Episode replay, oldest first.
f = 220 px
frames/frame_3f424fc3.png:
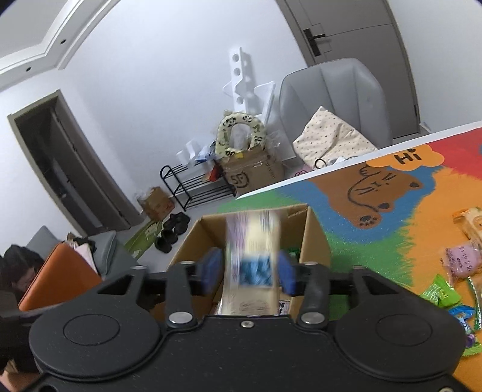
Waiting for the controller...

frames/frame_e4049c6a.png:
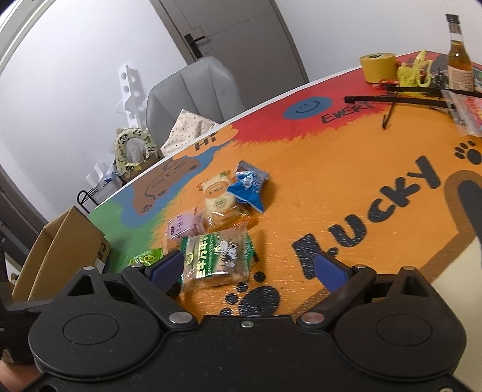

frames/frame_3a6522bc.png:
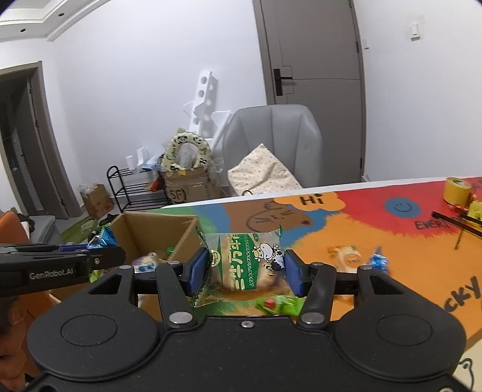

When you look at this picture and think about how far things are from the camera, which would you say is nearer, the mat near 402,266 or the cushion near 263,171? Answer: The mat
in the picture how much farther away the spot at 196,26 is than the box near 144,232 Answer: 43.8 in
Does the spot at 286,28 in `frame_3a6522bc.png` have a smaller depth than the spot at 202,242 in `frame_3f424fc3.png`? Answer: Nope
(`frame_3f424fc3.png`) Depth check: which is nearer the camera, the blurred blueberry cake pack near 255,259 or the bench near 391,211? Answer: The blurred blueberry cake pack
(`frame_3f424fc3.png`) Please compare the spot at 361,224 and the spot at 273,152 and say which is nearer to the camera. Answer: The spot at 361,224
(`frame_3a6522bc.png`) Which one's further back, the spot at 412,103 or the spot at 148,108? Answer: The spot at 148,108
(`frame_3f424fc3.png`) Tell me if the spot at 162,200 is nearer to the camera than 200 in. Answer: Yep
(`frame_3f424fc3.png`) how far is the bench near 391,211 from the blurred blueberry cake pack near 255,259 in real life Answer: 10.5 in
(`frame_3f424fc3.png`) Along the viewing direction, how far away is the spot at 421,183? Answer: 11.6 in
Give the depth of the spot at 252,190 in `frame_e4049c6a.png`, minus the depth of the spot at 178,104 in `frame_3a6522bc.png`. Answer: -62.0 in
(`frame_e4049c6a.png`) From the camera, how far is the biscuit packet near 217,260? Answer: 7.6 in
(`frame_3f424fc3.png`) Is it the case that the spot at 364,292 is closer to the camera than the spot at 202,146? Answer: Yep
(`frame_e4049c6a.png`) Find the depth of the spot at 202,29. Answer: 54.6 in
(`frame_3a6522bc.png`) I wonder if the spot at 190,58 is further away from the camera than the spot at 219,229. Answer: Yep
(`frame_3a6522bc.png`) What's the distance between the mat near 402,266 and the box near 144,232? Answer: 17.2 in
